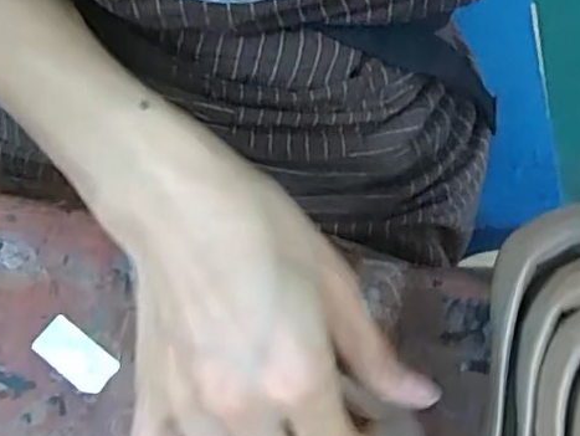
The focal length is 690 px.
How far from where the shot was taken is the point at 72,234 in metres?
0.341

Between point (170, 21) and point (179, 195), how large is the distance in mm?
108

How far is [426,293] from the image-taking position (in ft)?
1.097

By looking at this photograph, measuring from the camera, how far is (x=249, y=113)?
369mm

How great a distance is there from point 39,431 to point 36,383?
0.022 metres

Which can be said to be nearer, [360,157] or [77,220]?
[77,220]

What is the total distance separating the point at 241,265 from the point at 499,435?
132 millimetres

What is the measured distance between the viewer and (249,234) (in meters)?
0.231

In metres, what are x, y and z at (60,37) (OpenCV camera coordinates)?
(-0.088, -0.068, 0.265)

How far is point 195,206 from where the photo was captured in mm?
233

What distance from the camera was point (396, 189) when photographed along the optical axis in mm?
414

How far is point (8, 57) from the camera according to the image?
268 mm

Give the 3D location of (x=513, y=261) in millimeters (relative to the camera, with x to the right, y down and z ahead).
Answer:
(92, 18, 290)

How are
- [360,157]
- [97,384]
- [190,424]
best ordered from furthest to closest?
1. [360,157]
2. [97,384]
3. [190,424]

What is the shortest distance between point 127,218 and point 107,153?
0.083 feet

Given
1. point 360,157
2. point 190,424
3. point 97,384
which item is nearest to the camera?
point 190,424

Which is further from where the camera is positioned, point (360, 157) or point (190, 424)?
point (360, 157)

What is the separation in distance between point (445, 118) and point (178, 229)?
0.243 m

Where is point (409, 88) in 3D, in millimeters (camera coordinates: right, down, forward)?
(67, -73, 399)

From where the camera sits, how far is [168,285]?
0.236 metres

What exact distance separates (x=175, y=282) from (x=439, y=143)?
242mm

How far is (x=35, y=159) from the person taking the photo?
1.447 ft
